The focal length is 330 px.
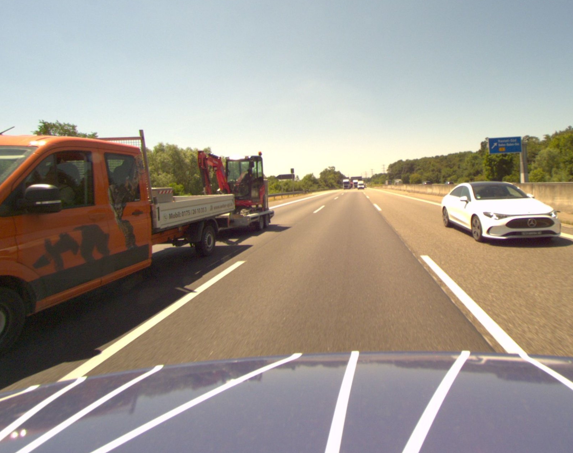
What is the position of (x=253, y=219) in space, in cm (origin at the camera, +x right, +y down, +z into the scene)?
(-92, -26, 1123)

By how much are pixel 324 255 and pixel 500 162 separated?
2842 inches

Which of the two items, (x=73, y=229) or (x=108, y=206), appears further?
(x=108, y=206)

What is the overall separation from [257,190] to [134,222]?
7164mm

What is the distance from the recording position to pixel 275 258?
7907mm

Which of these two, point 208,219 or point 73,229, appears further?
point 208,219

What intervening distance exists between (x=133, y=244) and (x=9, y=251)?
1696 mm

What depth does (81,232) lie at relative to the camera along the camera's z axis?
469 centimetres

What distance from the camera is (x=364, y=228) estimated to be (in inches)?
465

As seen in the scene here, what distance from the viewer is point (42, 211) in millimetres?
4172

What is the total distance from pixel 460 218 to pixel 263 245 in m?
6.35

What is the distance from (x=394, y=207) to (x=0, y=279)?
62.5 feet

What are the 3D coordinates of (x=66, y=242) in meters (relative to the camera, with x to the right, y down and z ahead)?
(-2.45, 0.15, 4.50)

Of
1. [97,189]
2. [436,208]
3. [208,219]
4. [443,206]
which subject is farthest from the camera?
[436,208]

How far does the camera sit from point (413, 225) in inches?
451

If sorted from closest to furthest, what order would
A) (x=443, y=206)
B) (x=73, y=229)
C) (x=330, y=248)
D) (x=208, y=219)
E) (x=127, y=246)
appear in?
1. (x=73, y=229)
2. (x=127, y=246)
3. (x=208, y=219)
4. (x=330, y=248)
5. (x=443, y=206)

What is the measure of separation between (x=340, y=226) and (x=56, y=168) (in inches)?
370

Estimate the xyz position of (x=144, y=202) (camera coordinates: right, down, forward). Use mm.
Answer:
(-2170, -424, 5886)

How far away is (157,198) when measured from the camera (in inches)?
245

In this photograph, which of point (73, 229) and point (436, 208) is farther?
point (436, 208)

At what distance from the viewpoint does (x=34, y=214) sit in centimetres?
411

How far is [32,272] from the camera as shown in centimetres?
415

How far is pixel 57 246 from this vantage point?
14.5ft
